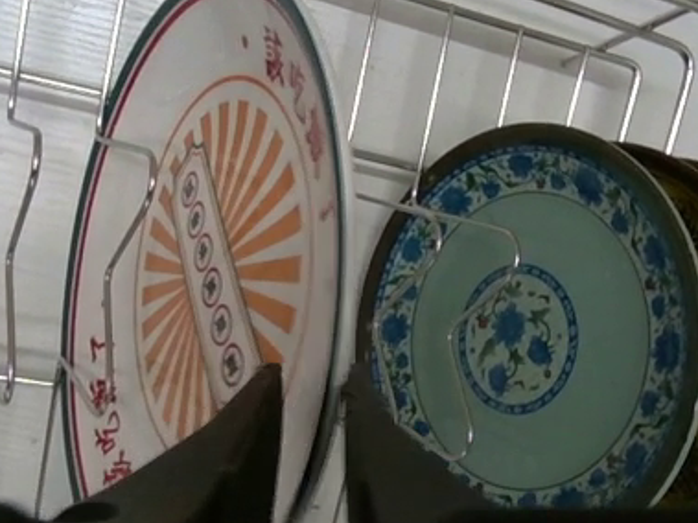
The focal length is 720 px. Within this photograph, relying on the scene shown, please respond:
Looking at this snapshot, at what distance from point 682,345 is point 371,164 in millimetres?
150

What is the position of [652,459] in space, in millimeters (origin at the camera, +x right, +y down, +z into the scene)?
(87, 57, 204)

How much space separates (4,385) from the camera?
28.7 centimetres

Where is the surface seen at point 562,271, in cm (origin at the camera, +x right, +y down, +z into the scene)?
(7.3, 0.4, 24.7)

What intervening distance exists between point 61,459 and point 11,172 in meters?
0.12

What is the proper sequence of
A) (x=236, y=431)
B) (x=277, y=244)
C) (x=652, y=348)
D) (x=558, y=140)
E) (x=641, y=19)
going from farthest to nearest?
(x=641, y=19) > (x=558, y=140) > (x=652, y=348) > (x=277, y=244) > (x=236, y=431)

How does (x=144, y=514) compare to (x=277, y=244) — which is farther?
(x=277, y=244)

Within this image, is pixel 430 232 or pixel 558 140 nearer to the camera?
pixel 558 140

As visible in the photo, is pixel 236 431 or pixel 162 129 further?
pixel 162 129

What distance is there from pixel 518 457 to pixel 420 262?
3.51 inches

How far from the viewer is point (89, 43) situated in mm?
274

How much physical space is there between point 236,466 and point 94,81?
22.0 centimetres

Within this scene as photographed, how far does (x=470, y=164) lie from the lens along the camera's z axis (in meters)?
0.28

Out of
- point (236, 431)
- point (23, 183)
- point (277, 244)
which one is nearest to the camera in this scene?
point (236, 431)

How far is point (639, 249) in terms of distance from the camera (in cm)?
22.3

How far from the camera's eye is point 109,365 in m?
0.24

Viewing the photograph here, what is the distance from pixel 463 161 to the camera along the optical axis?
275mm

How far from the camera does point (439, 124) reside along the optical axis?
312 millimetres

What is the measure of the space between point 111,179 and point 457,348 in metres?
0.14

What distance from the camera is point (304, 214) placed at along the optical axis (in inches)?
6.54

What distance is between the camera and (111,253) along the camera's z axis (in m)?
0.25

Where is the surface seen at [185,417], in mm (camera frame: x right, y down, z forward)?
(-49, 46, 211)

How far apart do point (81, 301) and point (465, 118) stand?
17.4 centimetres
